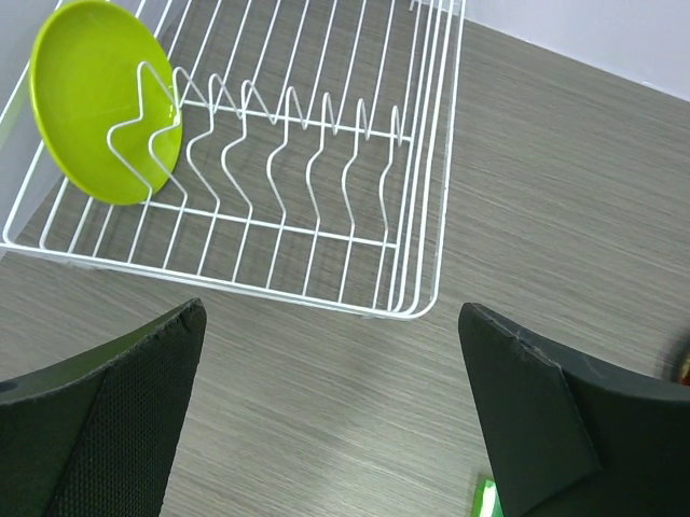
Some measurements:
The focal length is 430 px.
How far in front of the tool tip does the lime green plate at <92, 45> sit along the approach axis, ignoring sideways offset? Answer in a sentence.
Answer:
The fingertips would draw even with the lime green plate at <92, 45> after a forward move of 0.239 metres.
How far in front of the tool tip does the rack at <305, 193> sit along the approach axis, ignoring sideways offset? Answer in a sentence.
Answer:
The fingertips would draw even with the rack at <305, 193> after a forward move of 0.225 metres.
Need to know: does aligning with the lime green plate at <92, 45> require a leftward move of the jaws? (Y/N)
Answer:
Y
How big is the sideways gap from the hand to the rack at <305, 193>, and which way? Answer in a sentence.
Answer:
The off-center distance of the rack at <305, 193> from the gripper centerline is 0.033 metres left.
